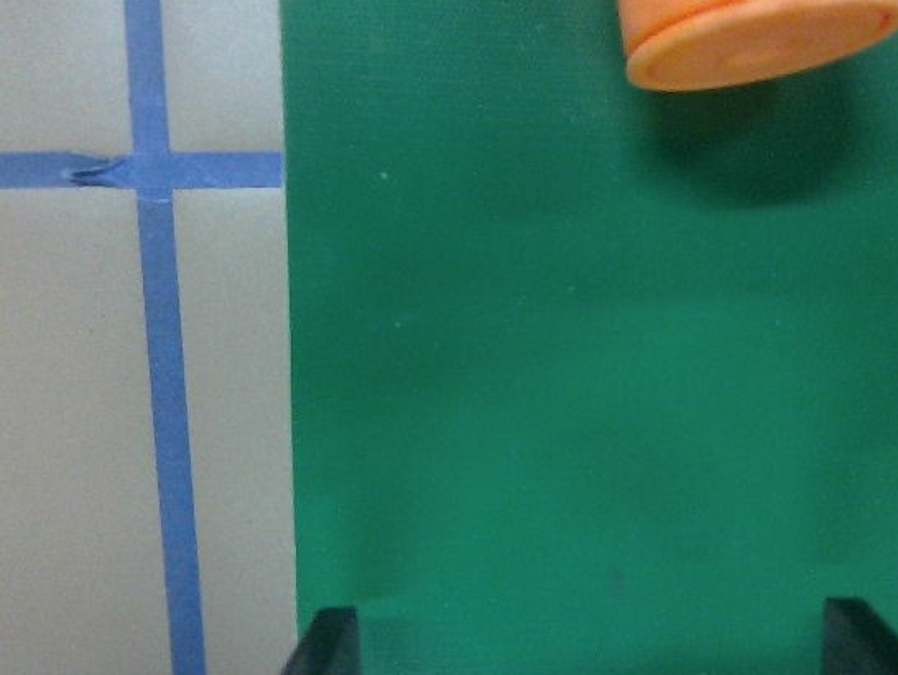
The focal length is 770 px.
end effector aim correction toward the orange cylinder ... Right: 2 centimeters, up: 11 centimeters
